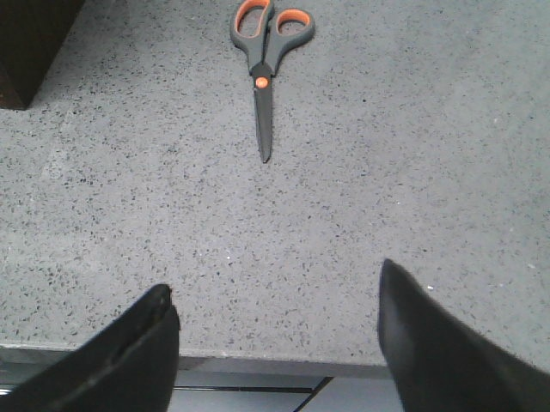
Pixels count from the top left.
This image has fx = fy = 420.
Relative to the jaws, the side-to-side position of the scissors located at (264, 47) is 0.013 m left.
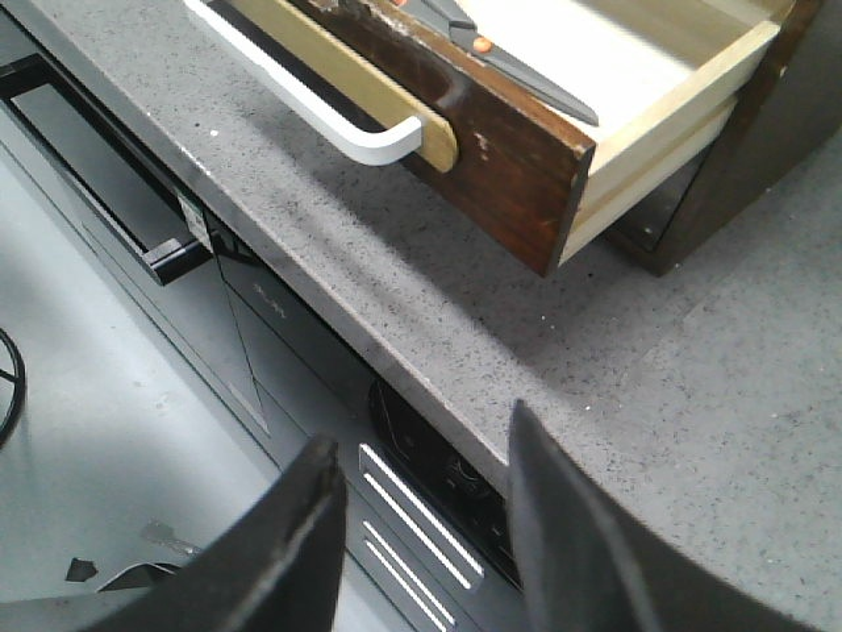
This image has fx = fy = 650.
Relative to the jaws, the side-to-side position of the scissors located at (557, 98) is 0.070 m right.
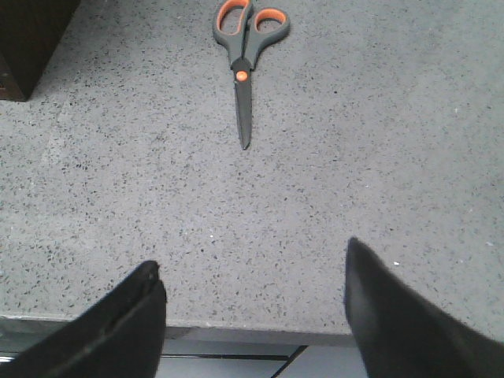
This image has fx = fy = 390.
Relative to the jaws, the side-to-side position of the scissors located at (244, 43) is 0.010 m left.
